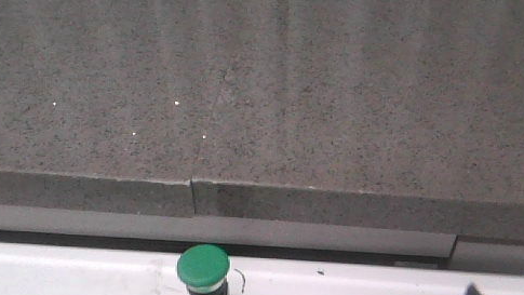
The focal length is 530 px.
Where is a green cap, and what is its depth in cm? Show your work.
Location: (204, 264)
Endpoints: (177, 267), (228, 267)
Size in the image = 228 − 177 = 51 px
Real size ≈ 3.6 cm
Distance from the camera = focal length × real size / size in the image = 530 × 3.6 / 51 = 37.4 cm
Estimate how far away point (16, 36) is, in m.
0.584
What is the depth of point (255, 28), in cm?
61.8
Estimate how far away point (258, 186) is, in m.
0.421
